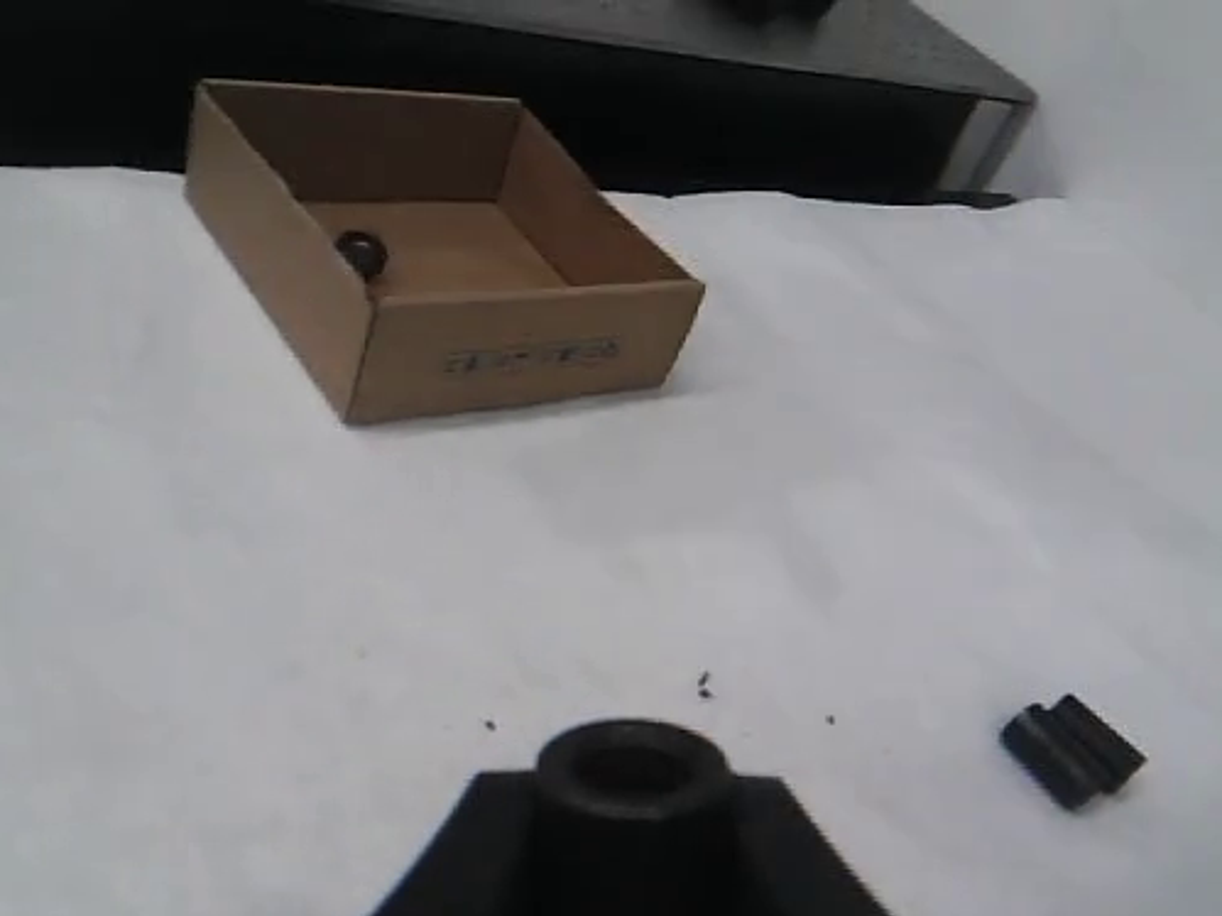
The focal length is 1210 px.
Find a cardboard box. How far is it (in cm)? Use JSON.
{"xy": [491, 329], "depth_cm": 41.9}
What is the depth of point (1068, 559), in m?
0.516
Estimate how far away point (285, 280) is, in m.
0.433
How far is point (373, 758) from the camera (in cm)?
31.7
